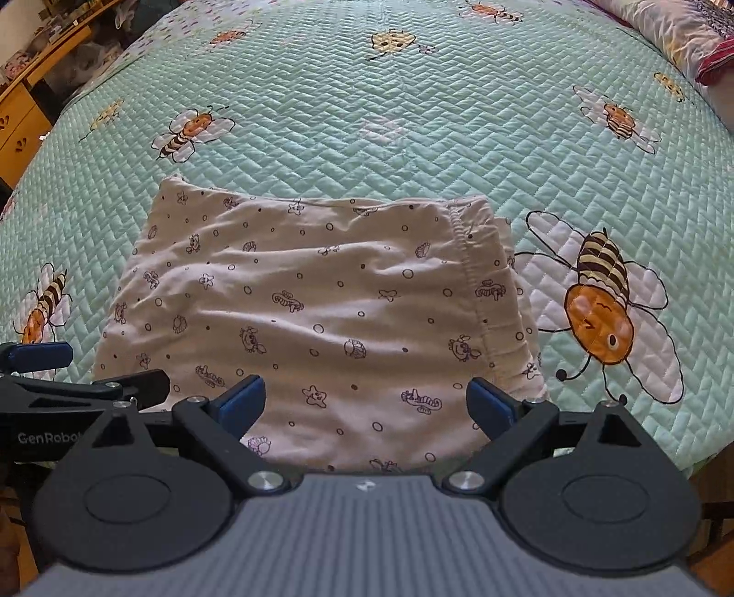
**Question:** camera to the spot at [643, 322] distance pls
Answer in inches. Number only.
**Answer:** 8.3

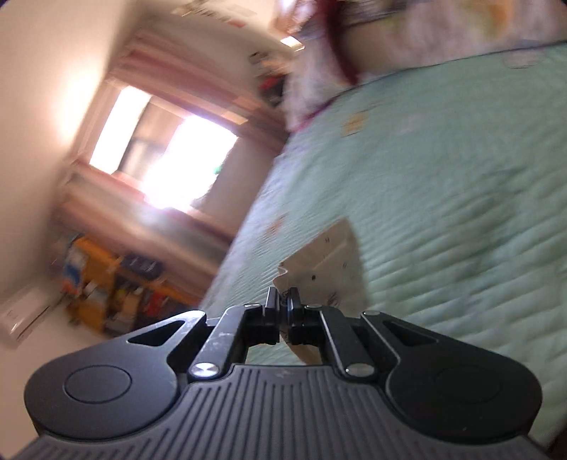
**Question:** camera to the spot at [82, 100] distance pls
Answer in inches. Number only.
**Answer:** 72.5

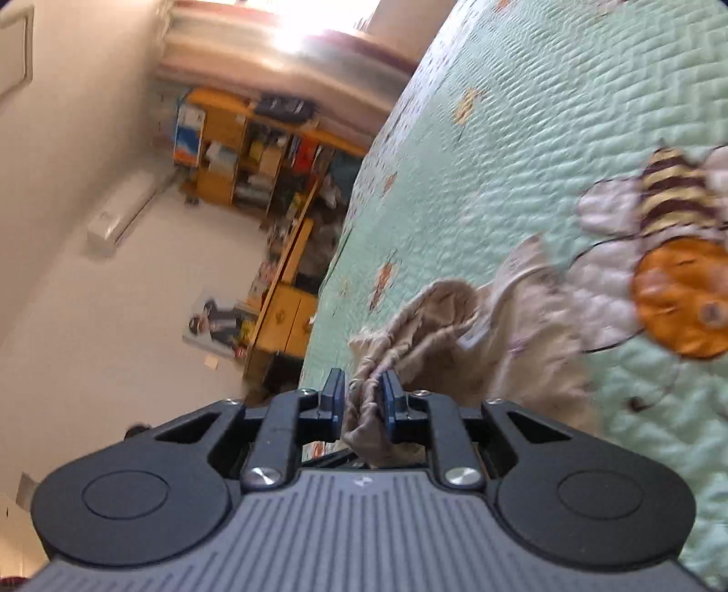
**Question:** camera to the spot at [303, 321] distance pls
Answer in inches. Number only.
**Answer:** 72.2

